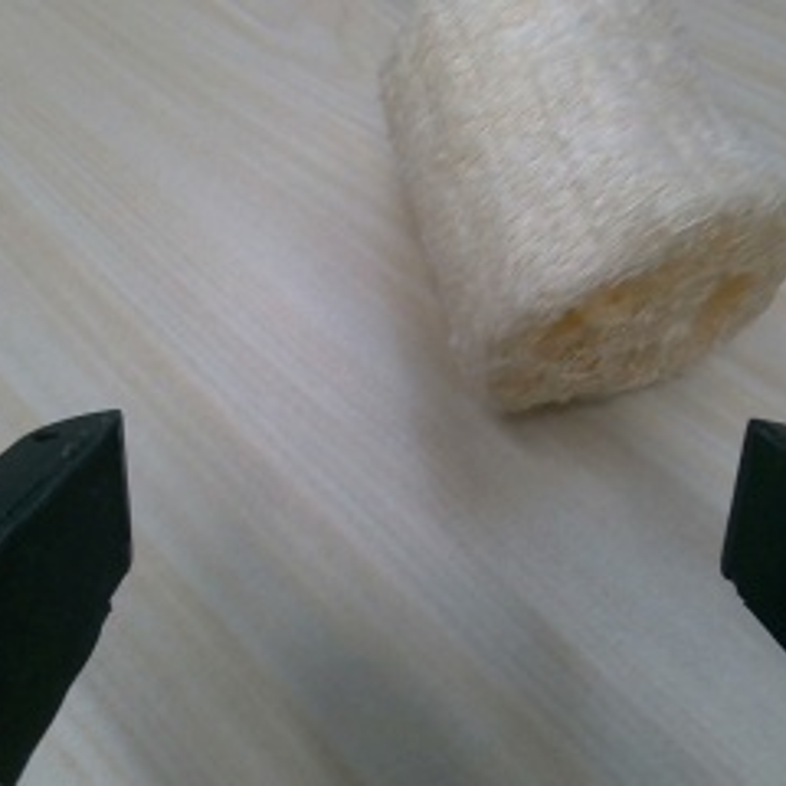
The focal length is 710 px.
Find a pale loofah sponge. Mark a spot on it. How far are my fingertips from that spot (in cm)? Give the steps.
Where the fingertips would meet: at (412, 434), depth ≈ 11.2 cm
Pale loofah sponge: at (610, 211), depth ≈ 10.6 cm
Forward = object depth - fingertip depth = 10.6 - 11.2 = -0.6 cm
Right of the fingertips ≈ 2.9 cm
Down from the fingertips ≈ -3.4 cm
Total distance = √(forward² + right² + down²) = √((-0.6)² + 2.9² + (-3.4)²) = 4.5 cm
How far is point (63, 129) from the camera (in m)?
0.192
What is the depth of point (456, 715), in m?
0.125
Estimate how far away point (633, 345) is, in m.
0.132
